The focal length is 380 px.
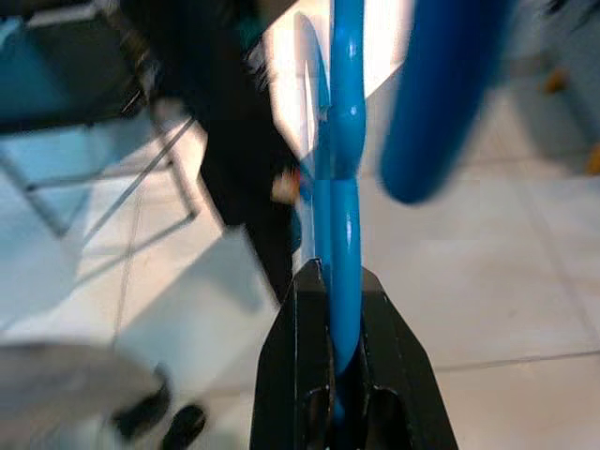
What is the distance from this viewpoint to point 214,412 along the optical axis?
0.811 m

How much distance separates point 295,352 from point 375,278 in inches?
1.23

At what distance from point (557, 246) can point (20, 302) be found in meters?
1.338

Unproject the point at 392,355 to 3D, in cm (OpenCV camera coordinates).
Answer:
(1.7, 2.5, 6.8)

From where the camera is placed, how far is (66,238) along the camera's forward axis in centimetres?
103.8

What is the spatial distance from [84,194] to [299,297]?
1.216m

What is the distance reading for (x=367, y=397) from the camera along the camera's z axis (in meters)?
0.062

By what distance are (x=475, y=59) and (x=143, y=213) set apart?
110.5cm

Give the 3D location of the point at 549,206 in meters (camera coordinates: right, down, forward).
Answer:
(0.635, -0.030, 0.952)

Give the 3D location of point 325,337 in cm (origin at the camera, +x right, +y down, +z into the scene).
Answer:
(0.5, 2.2, 6.9)

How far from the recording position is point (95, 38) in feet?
2.945

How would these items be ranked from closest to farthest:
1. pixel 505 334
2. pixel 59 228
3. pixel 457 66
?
pixel 457 66, pixel 505 334, pixel 59 228

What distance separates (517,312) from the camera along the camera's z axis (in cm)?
85.9

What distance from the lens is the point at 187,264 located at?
0.972 meters

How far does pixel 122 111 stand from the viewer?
82.5cm

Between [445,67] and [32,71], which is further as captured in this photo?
[32,71]

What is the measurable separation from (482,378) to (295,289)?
2.956ft

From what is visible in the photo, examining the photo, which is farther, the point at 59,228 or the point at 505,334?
the point at 59,228

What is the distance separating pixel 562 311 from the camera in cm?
84.9

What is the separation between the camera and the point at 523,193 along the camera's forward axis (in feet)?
3.211

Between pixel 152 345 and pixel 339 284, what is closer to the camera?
pixel 339 284

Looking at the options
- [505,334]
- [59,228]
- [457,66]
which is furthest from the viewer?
[59,228]

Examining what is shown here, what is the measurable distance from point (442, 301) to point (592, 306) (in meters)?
0.328
